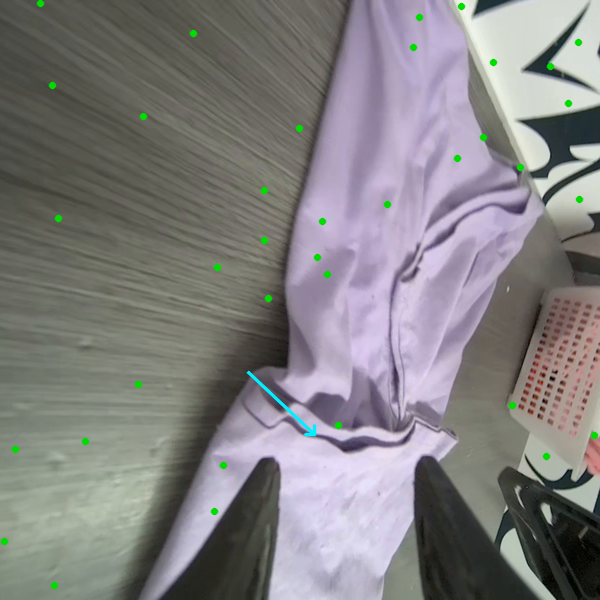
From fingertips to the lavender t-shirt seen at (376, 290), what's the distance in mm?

124

